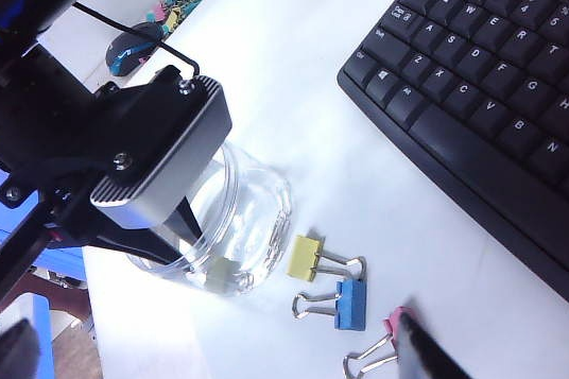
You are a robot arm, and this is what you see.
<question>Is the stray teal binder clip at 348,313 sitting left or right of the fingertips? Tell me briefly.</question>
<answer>Right for the stray teal binder clip at 348,313.</answer>
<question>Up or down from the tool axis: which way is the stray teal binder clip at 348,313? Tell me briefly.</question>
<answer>Move down.</answer>
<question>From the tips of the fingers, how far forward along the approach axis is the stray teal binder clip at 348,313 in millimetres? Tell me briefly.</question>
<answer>113 millimeters ahead.</answer>
